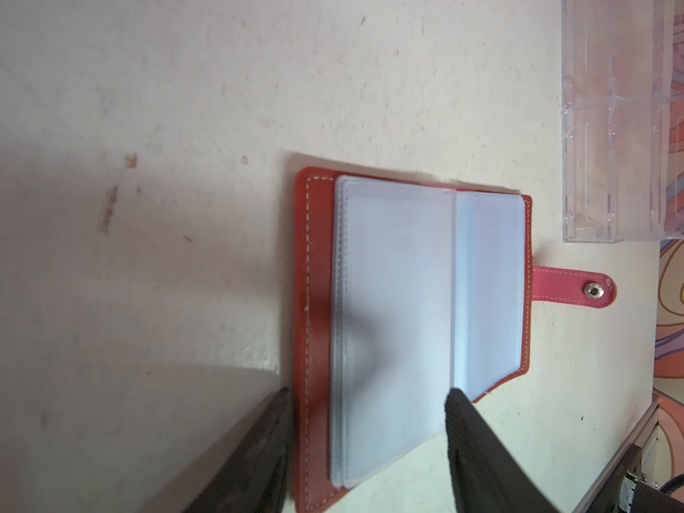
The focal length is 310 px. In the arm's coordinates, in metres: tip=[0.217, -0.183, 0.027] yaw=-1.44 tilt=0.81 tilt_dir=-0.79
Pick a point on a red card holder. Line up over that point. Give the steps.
Red card holder: at (551, 283)
Where the gripper would land: (350, 399)
Offset right in the picture ~ 0.151 m
Offset up in the picture ~ 0.020 m
Picture right, in the arm's axes = (cos(yaw), sin(yaw)) = (cos(-1.44), sin(-1.44)) = (0.130, -0.991)
Picture up, in the arm's axes = (-sin(yaw), cos(yaw)) = (0.991, 0.130)
Move = offset right * picture right + offset up * picture up = 0.151 * (0.130, -0.991) + 0.020 * (0.991, 0.130) = (0.039, -0.147) m
Goal = tip + move = (0.217, -0.183) + (0.039, -0.147) = (0.256, -0.330) m
Distance to move = sqrt(0.039**2 + (-0.147)**2) = 0.152 m
Lined up already (within 0.02 m)? 0.152 >= 0.02, so no
